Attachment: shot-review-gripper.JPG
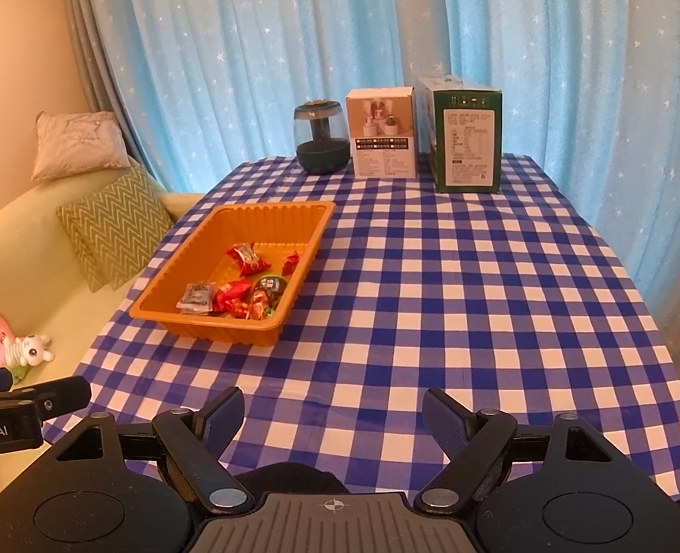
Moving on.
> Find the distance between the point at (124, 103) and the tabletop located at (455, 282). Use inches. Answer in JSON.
{"estimate_in": 61.5}
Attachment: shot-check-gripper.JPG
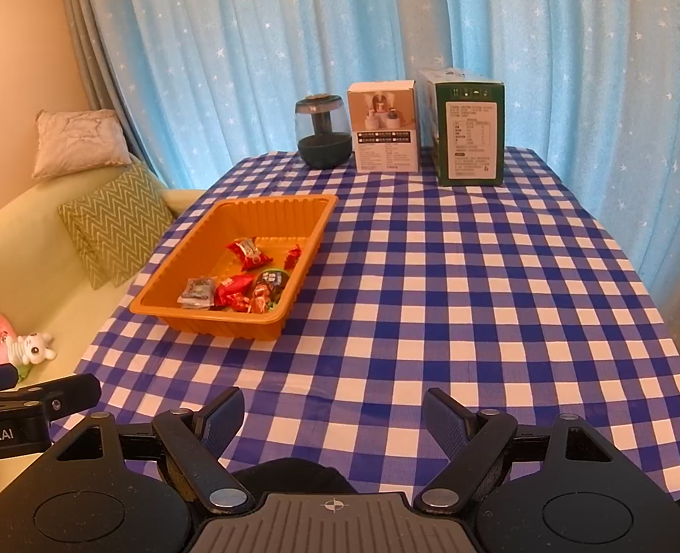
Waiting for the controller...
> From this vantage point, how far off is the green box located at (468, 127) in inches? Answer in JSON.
{"estimate_in": 23.0}
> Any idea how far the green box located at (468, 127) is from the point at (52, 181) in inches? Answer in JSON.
{"estimate_in": 57.3}
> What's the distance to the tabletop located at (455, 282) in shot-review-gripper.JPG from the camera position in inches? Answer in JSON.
{"estimate_in": 18.4}
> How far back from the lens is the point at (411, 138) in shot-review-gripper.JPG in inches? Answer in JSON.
{"estimate_in": 27.3}
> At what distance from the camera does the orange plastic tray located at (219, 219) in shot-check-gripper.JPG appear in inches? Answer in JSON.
{"estimate_in": 22.8}
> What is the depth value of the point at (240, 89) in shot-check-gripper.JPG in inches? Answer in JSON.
{"estimate_in": 42.7}
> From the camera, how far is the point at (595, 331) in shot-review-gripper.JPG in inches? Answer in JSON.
{"estimate_in": 14.2}
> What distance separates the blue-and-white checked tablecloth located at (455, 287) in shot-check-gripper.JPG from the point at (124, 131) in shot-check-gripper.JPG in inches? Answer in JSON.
{"estimate_in": 62.7}
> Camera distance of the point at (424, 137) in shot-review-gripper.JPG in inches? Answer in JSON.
{"estimate_in": 32.5}
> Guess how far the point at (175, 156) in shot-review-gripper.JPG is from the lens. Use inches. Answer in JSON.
{"estimate_in": 55.9}
